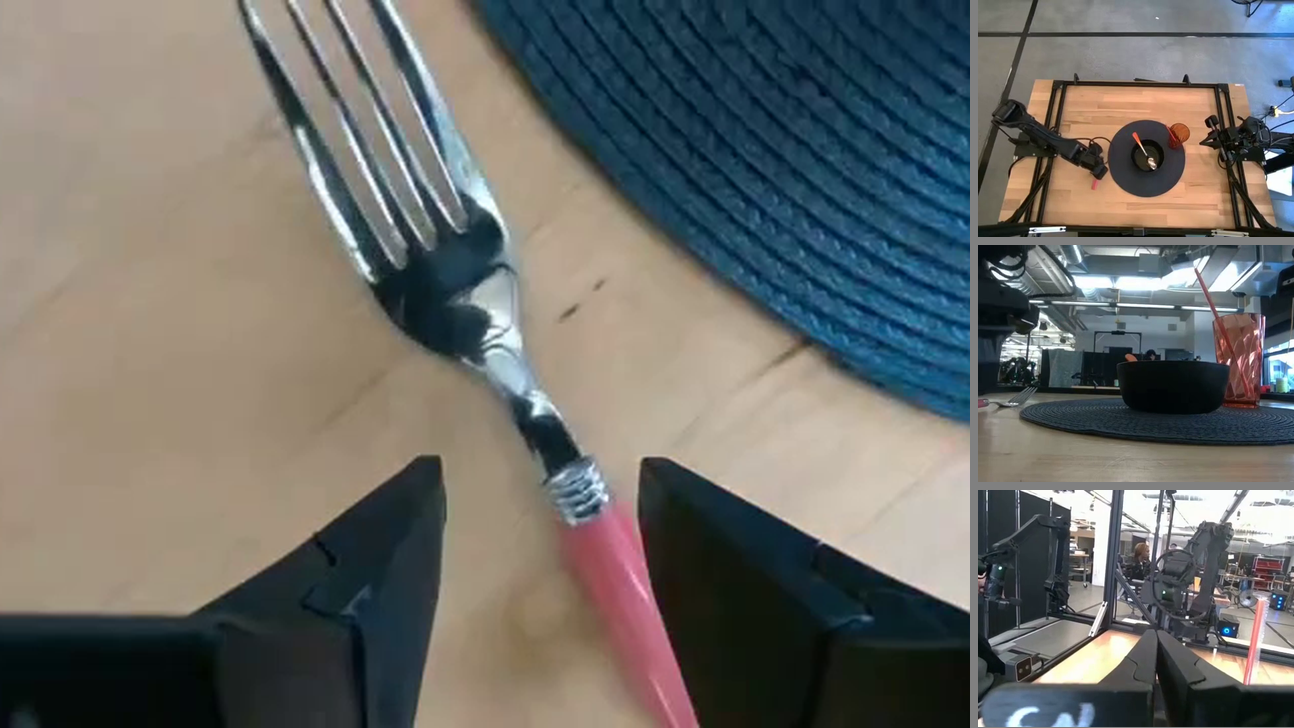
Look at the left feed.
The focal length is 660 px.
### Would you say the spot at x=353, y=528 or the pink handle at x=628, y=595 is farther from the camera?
pink handle at x=628, y=595

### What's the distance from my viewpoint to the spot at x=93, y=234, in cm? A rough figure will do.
13

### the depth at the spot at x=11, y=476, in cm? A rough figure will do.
13

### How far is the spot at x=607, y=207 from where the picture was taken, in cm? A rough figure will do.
16

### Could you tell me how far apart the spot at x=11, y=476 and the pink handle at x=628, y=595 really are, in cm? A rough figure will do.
14

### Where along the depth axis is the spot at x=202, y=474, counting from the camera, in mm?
139

